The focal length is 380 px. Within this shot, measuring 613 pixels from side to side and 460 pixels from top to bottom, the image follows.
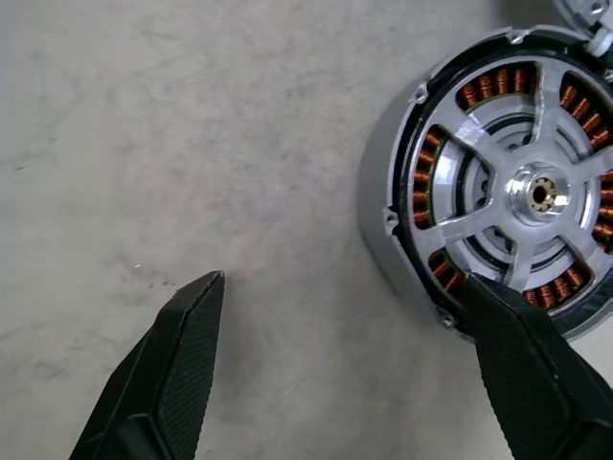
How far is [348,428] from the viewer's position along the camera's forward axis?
12.4cm

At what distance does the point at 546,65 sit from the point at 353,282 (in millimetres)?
83

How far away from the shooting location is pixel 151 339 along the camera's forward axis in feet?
0.23

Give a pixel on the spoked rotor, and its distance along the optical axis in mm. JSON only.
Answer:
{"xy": [532, 197], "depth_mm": 105}

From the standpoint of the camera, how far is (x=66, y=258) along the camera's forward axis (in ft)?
0.34

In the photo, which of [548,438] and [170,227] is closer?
[548,438]

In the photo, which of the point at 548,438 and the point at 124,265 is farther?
the point at 124,265

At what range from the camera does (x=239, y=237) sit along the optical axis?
0.11 m

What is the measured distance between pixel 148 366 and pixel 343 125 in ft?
0.29

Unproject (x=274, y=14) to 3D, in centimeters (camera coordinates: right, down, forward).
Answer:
(-0.8, -6.5, 11.4)

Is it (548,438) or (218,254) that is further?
(218,254)

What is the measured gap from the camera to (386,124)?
0.11 m

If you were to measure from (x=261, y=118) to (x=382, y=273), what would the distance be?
6.2 cm

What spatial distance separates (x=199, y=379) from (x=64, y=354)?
1.91 inches

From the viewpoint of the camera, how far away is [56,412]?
0.10 meters

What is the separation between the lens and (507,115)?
0.11m

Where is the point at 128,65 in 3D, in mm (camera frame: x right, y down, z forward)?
(-49, -46, 106)

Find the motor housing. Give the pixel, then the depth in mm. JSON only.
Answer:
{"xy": [384, 241], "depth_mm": 104}

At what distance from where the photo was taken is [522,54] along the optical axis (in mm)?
104
